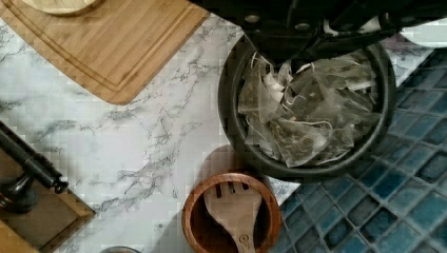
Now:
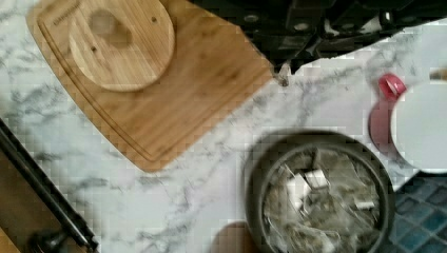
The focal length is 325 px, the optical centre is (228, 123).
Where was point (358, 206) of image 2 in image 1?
[351, 88]
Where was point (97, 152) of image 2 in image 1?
[57, 91]
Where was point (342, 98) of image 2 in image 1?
out of view
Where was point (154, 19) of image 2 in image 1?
out of view
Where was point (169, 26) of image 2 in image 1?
out of view
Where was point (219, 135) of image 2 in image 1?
[191, 53]
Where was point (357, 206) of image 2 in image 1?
[350, 88]
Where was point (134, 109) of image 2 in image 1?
[87, 33]
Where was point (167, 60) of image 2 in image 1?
out of view
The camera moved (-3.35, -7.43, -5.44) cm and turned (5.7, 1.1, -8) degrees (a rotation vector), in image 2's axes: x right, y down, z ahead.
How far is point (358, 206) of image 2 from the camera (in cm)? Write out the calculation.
Match in image 1: (351, 88)
Lens distortion: small
Without the rotation = (351, 88) rotated by (-5.7, -1.1, 8) degrees = (345, 137)
Disparity in y = 137 − 206 = -69 px
Pixels from centre = 137 − 123 = 14 px
Depth = (focal length × move down − pixels from centre × move ahead) ÷ disparity = (325 × (-7.43) − 14 × (-5.44)) ÷ (-69) = (-2414.75 − (-76.16)) ÷ (-69) = -2338.59 ÷ (-69) = 33.9 cm
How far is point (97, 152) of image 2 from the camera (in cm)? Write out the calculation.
Match in image 1: (57, 91)
Lens distortion: small
Without the rotation = (57, 91) rotated by (-5.7, -1.1, 8) degrees = (54, 99)
Disparity in y = 99 − 152 = -53 px
Pixels from centre = 99 − 123 = -24 px
Depth = (focal length × move down − pixels from centre × move ahead) ÷ disparity = (325 × (-7.43) − (-24) × (-5.44)) ÷ (-53) = (-2414.75 − 130.56) ÷ (-53) = -2545.31 ÷ (-53) = 48.0 cm
